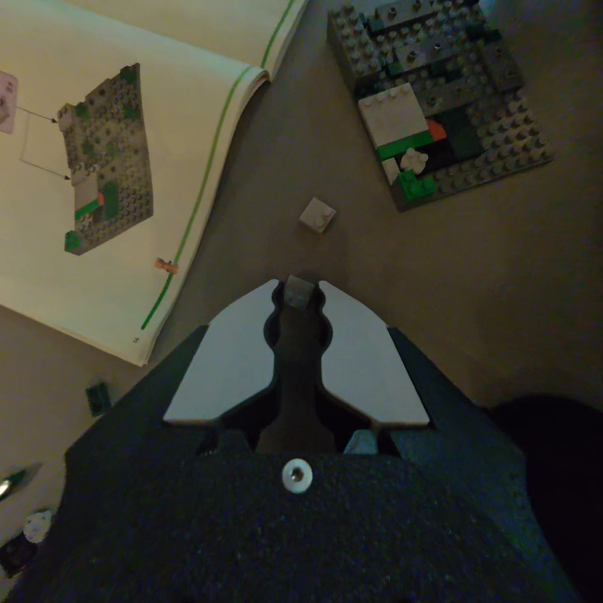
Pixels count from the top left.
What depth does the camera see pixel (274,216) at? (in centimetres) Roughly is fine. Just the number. 15
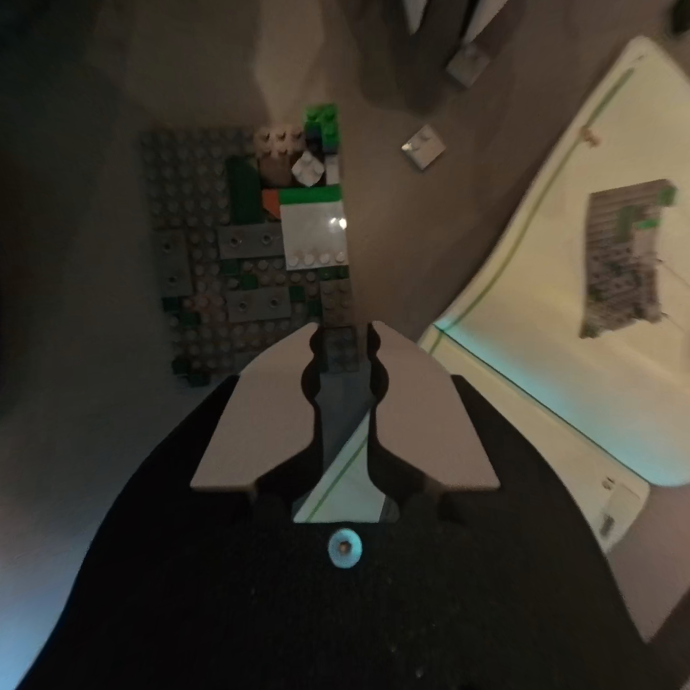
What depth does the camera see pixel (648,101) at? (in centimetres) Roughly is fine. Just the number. 16
